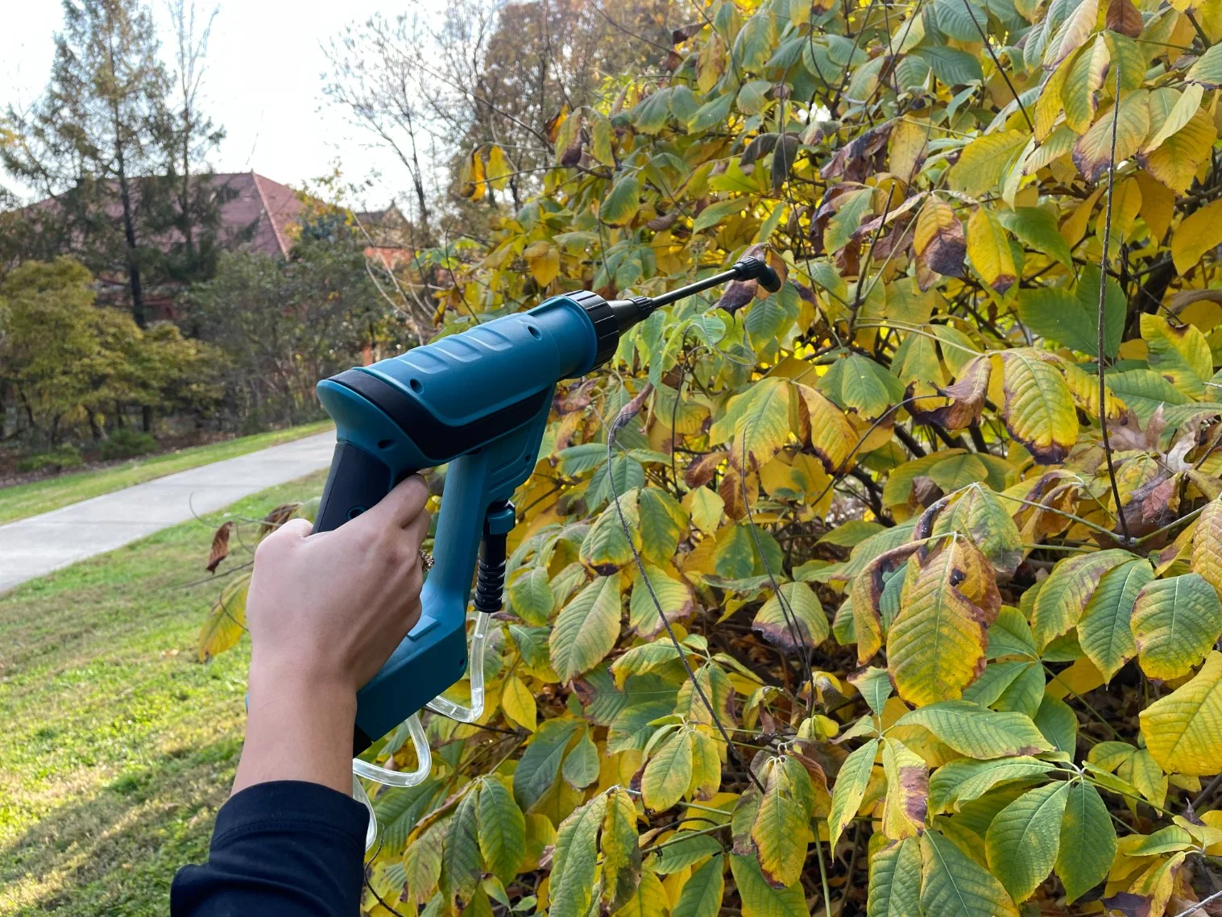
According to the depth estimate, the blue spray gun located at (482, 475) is 66.1 cm from the camera.
